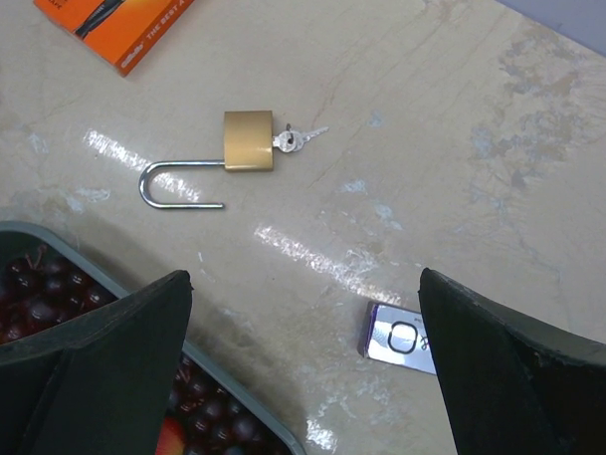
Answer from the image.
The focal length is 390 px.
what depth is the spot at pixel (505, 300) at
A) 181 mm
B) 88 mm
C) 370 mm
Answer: C) 370 mm
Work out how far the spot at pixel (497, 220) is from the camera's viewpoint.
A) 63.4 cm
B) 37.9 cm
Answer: B) 37.9 cm
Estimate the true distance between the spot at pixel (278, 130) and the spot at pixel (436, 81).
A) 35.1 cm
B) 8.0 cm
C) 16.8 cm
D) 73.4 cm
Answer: C) 16.8 cm
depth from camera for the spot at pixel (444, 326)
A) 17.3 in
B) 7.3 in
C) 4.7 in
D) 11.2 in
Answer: C) 4.7 in
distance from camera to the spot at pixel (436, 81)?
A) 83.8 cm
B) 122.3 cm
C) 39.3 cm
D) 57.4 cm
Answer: C) 39.3 cm
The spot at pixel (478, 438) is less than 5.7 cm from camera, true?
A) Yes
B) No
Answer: B) No
